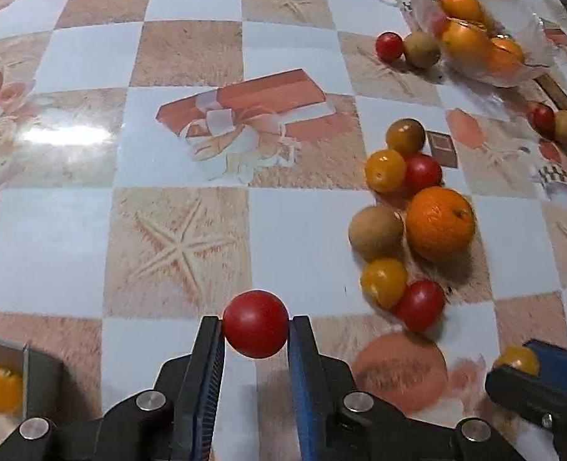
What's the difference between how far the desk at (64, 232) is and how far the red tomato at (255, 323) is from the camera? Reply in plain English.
Around 0.050 metres, I think.
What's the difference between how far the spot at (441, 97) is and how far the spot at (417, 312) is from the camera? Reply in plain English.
Around 0.076 metres, I think.
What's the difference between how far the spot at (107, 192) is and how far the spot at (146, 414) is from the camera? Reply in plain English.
Around 0.101 metres, I think.
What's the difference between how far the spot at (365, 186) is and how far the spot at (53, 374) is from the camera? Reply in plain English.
Around 0.070 metres, I think.
